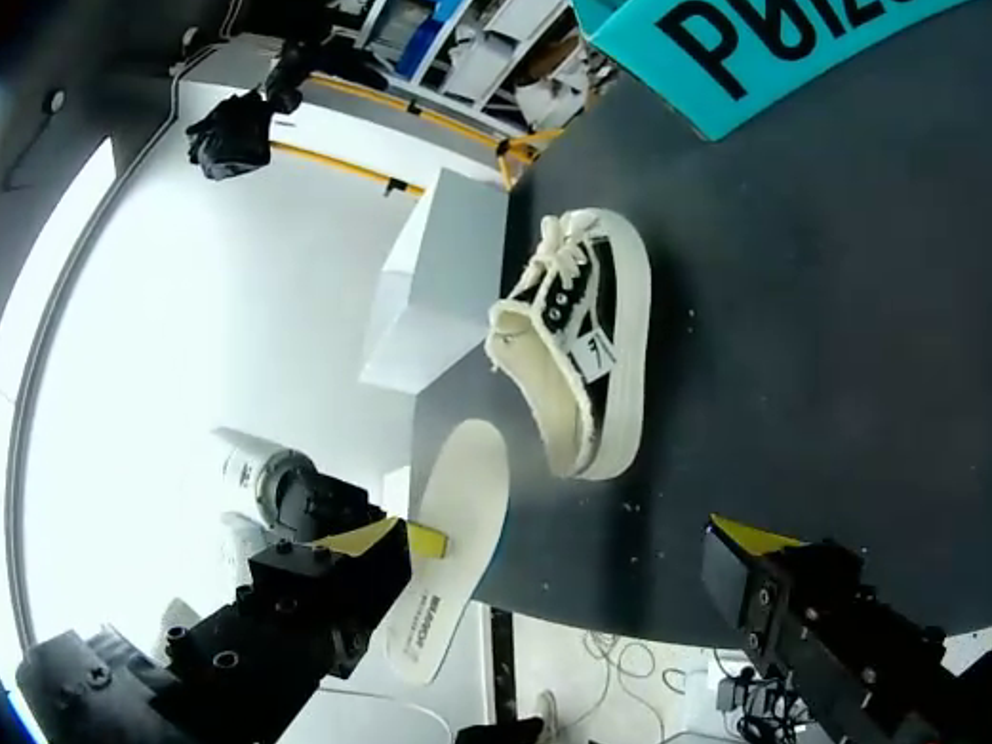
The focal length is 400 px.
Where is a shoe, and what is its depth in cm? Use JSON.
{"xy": [570, 328], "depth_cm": 30.5}
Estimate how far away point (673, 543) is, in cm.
26.9
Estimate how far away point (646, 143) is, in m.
0.388
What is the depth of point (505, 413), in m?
0.513
